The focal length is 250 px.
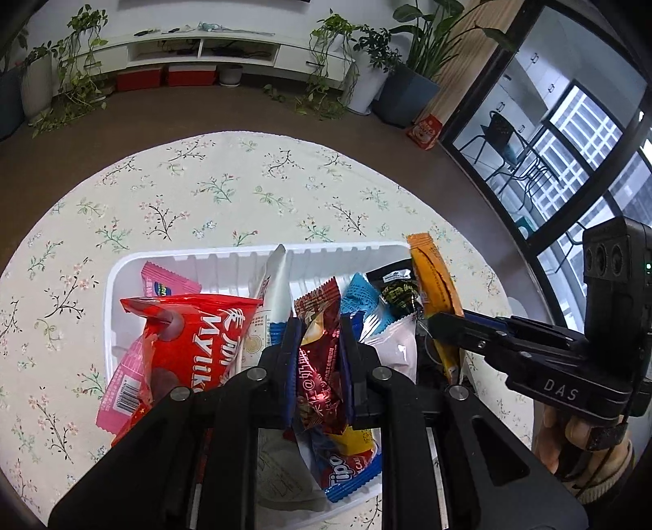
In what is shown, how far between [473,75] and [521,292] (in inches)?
74.34

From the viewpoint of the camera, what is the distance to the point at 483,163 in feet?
6.624

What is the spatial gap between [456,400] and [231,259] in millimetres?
159

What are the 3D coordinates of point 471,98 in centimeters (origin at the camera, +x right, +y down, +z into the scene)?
(144.9, -154.1, 167.5)

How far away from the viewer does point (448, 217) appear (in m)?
1.372

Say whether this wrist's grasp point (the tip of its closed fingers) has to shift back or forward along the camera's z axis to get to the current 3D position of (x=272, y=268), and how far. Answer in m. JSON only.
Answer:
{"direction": "forward", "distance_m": 0.025}

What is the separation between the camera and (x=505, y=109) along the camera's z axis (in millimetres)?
1807

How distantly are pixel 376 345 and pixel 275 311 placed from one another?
69 mm

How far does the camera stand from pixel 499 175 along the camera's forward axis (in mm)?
1957

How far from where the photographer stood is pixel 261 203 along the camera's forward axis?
0.246 m

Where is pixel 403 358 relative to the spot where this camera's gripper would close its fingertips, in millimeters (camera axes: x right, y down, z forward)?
(56, 29, 21)

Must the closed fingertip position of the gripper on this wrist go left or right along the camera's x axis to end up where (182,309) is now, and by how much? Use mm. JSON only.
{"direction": "left", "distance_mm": 61}

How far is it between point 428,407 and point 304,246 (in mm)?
151

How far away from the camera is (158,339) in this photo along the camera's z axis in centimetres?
8.6

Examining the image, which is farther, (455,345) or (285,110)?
(285,110)

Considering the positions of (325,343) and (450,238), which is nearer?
(325,343)

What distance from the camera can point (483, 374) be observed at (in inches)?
9.01

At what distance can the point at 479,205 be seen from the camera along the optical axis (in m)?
1.707

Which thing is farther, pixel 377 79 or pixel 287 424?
pixel 377 79

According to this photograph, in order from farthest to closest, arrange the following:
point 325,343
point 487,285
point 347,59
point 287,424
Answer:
point 347,59 → point 487,285 → point 325,343 → point 287,424

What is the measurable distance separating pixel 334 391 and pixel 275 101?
5.674 feet

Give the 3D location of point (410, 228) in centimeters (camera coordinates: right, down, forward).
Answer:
(12.3, -4.3, 31.7)

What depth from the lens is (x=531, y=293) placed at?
140.7 centimetres

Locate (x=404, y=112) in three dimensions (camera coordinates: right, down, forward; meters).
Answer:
(0.707, -1.223, 1.724)

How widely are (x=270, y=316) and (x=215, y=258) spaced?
6.3 centimetres

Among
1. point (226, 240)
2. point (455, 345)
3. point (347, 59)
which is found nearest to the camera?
point (455, 345)

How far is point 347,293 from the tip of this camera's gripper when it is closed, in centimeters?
7.8
